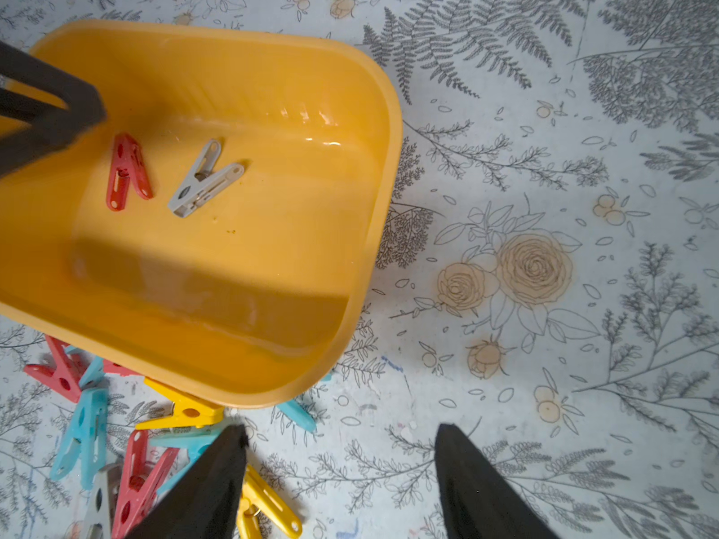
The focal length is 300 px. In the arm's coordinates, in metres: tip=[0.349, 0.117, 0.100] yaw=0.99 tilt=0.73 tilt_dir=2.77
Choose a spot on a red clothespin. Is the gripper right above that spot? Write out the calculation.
Red clothespin: pixel (125, 171)
Going straight down, the gripper lands at: (368, 399)
Gap right in the picture ≈ -0.181 m
Gap up in the picture ≈ 0.148 m
Picture right, in the arm's axes = (cos(yaw), sin(yaw)) = (cos(0.99), sin(0.99)) = (0.549, 0.836)
Picture up, in the arm's axes = (-sin(yaw), cos(yaw)) = (-0.836, 0.549)
Move = gap right × picture right + gap up × picture up = -0.181 × (0.549, 0.836) + 0.148 × (-0.836, 0.549) = (-0.223, -0.070) m
Goal = tip + move = (0.349, 0.117) + (-0.223, -0.070) = (0.126, 0.047) m
Length of the move = √((-0.223)² + (-0.070)²) = 0.234 m
Lined up (within 0.02 m)? 0.234 ≥ 0.02, so no
